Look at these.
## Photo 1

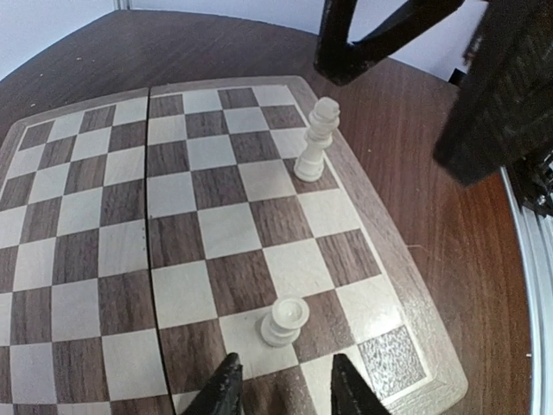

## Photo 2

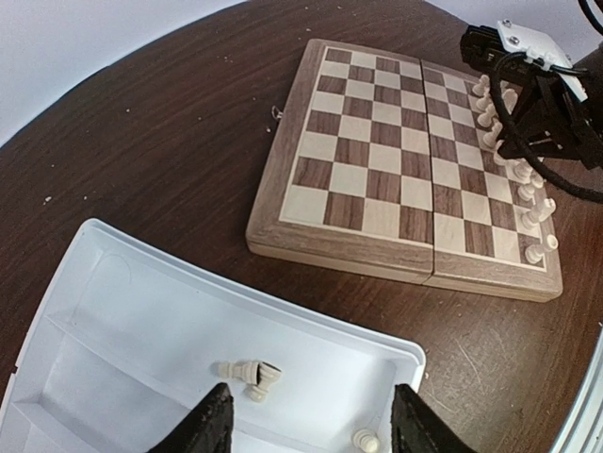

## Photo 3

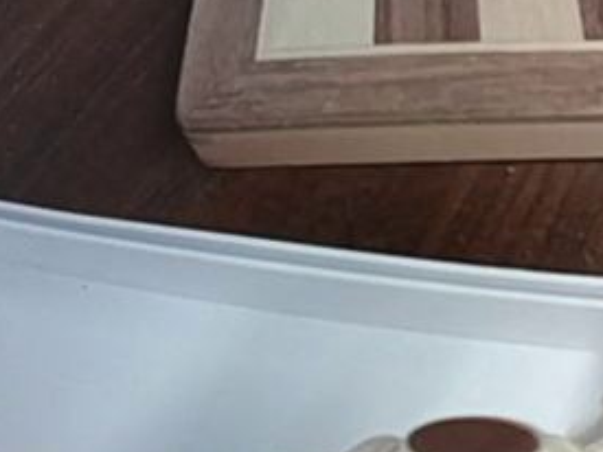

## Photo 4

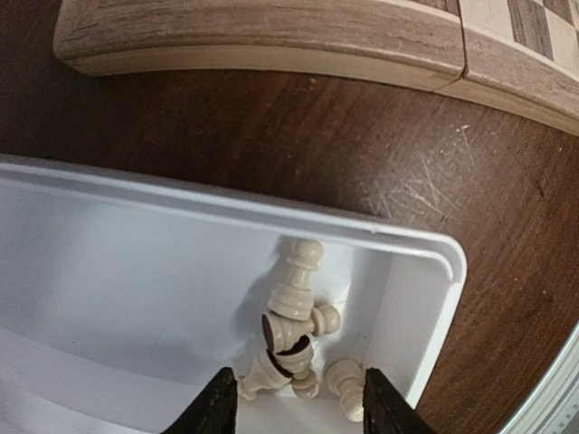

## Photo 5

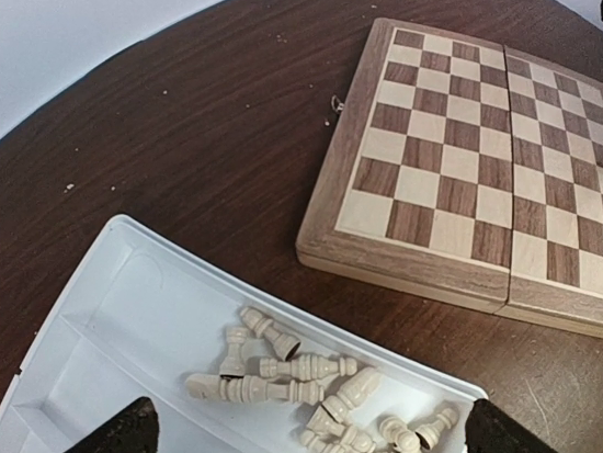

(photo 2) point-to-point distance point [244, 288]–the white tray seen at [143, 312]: 9.6 centimetres
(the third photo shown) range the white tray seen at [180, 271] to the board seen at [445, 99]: 8.1 centimetres
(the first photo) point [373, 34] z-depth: 9.8 centimetres
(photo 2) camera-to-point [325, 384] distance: 20.7 centimetres
